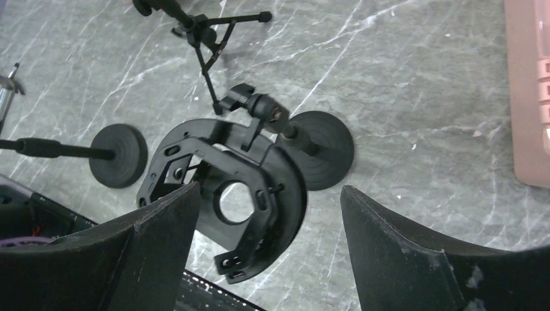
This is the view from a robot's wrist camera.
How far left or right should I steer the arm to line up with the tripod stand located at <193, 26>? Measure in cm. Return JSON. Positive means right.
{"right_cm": -10.5}
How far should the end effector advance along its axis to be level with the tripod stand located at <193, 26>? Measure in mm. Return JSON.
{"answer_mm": 269}
